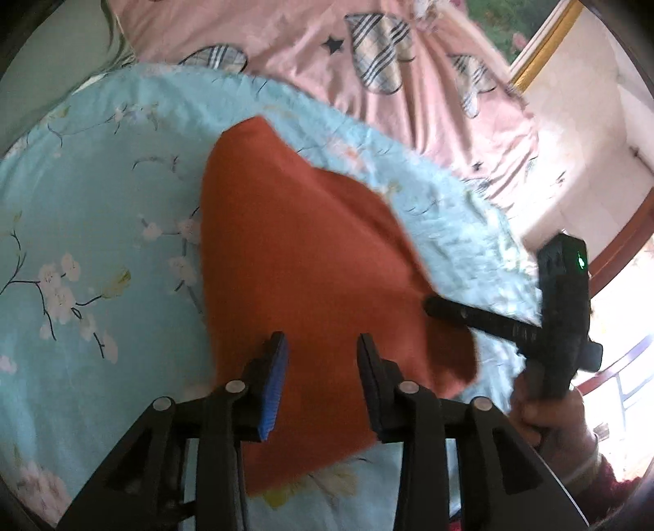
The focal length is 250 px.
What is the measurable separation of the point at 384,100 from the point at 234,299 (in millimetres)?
567

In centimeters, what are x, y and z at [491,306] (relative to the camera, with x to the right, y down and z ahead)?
(31.6, 5.9, 39.3)

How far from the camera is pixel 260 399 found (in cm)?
7.3

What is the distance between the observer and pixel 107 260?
0.144 meters

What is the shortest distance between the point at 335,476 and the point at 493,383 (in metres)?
0.267

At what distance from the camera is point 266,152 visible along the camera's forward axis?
0.707 ft

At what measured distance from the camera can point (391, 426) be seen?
6.5 centimetres

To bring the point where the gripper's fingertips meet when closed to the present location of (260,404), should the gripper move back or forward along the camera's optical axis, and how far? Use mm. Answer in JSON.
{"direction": "back", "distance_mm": 59}

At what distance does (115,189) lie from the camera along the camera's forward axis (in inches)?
6.83

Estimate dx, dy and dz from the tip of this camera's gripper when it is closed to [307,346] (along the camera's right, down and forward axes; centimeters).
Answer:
(-0.9, 0.8, 1.8)

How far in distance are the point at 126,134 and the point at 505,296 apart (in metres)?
0.736

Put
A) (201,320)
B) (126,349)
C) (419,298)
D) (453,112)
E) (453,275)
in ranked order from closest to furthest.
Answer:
(126,349) < (201,320) < (419,298) < (453,275) < (453,112)

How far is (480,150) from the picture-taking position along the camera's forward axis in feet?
2.046

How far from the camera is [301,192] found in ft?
0.728

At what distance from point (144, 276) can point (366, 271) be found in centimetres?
18.1

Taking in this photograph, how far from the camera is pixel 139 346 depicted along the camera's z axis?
0.130 meters

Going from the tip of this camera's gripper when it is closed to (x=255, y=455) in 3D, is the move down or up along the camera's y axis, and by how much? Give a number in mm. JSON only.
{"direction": "down", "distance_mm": 65}

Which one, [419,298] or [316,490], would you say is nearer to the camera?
[316,490]

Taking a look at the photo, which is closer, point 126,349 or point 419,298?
point 126,349

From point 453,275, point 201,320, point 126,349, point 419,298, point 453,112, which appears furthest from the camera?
point 453,112

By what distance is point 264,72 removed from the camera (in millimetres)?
381

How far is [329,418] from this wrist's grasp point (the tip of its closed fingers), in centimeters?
5.0

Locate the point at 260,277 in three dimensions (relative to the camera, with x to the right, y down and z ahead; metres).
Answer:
(-0.039, 0.002, 0.158)

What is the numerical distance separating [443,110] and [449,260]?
441mm

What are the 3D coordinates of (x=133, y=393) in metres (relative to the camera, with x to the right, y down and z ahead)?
(-0.116, 0.073, 0.111)

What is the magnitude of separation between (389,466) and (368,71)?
643 millimetres
